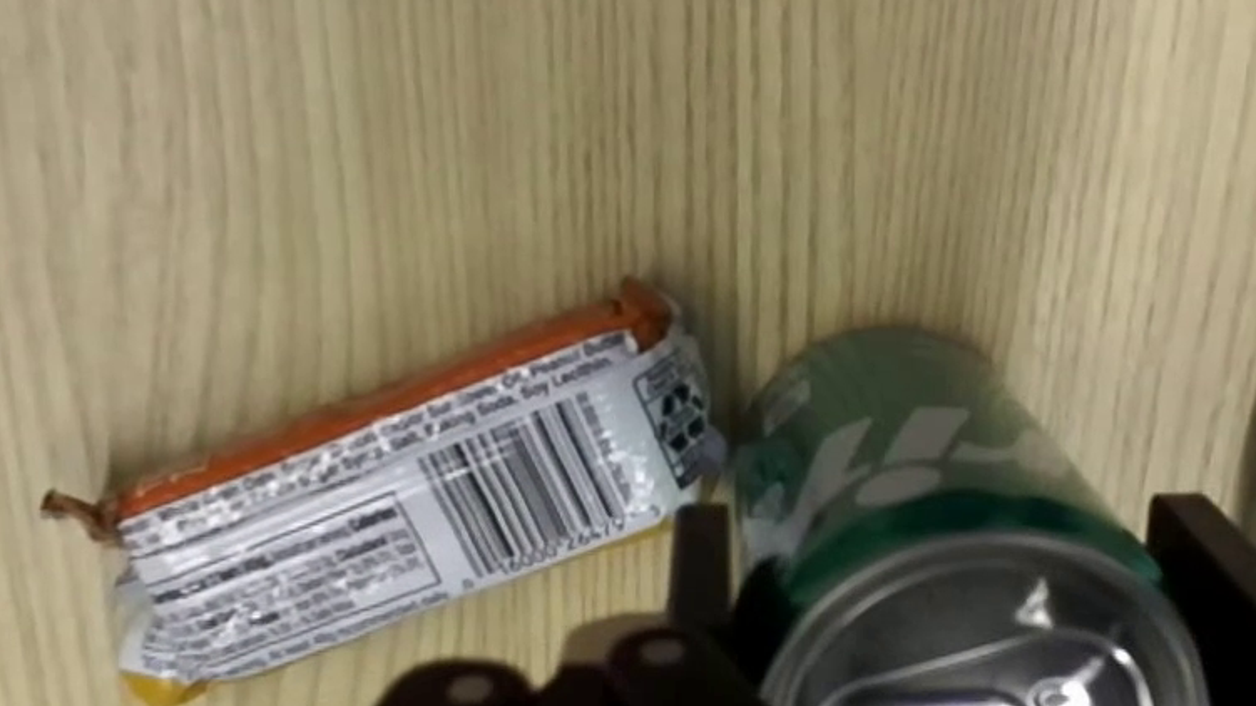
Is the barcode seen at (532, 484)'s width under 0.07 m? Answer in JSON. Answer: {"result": true}
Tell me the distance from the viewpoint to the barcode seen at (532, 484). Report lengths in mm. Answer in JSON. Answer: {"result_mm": 210}
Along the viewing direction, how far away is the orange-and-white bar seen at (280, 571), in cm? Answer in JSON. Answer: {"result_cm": 21.5}
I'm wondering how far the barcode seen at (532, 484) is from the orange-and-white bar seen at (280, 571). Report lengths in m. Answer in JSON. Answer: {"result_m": 0.048}
